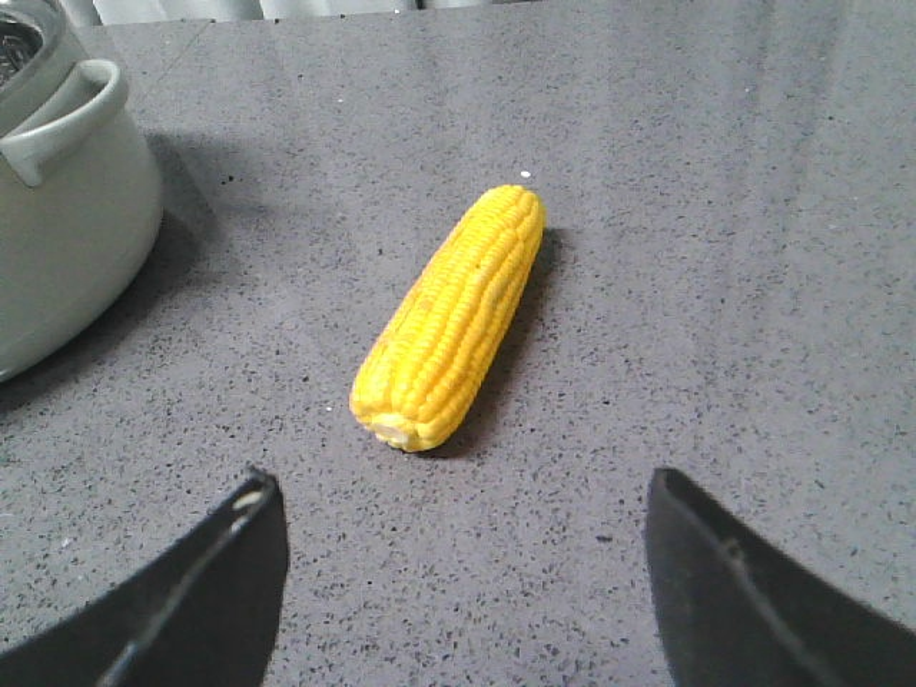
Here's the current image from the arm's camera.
Work out how far left or right the corn located at (418,379) is from the claw. I need it in centimeters.
1.7 centimeters to the left

Question for the scene: gripper goes 9 centimeters ahead in its facing direction — is the corn located at (418,379) still beyond it? (yes/no)
Yes

